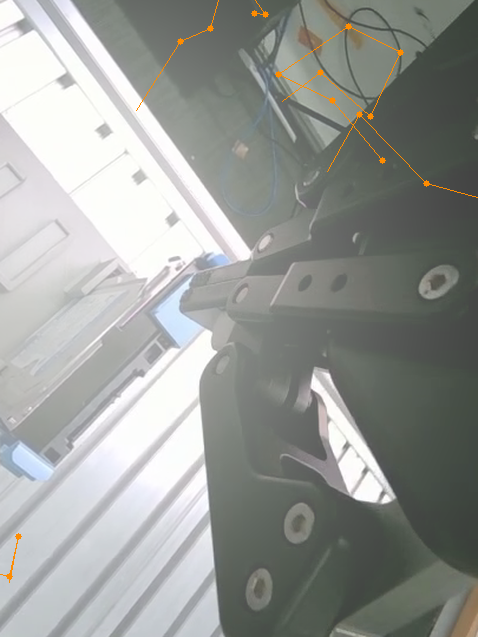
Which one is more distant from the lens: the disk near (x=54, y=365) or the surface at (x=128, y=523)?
surface at (x=128, y=523)
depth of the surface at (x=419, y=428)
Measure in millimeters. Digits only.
66
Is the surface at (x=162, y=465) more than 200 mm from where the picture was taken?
yes
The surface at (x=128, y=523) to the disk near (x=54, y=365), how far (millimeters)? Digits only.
199
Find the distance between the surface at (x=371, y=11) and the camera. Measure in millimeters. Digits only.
1526
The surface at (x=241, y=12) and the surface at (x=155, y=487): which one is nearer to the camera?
surface at (x=155, y=487)
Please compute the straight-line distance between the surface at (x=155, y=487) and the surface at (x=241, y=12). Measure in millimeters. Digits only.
1010
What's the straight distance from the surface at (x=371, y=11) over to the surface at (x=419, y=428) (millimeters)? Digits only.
1821
